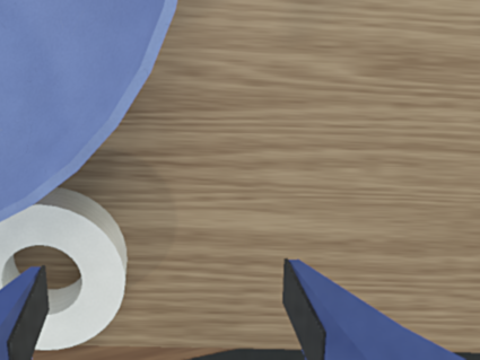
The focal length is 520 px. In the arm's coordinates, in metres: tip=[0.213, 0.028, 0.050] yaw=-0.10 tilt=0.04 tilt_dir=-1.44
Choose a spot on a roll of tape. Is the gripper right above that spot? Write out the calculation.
Roll of tape: at (66, 231)
Spot straight below the gripper: (161, 190)
Gap right in the image ≈ -0.037 m
Gap up in the image ≈ -0.009 m
Image right, in the arm's axes = (cos(yaw), sin(yaw)) = (cos(-0.10), sin(-0.10)) = (0.995, -0.100)
Image up, in the arm's axes = (-sin(yaw), cos(yaw)) = (0.100, 0.995)
Move = gap right * image right + gap up * image up = -0.037 * (0.995, -0.100) + (-0.009) * (0.100, 0.995) = (-0.038, -0.005) m
Target = tip + move = (0.213, 0.028) + (-0.038, -0.005) = (0.175, 0.023) m
Length of the move = sqrt((-0.038)^2 + (-0.005)^2) = 0.038 m
Lined up (within 0.02 m)? 0.038 >= 0.02, so no
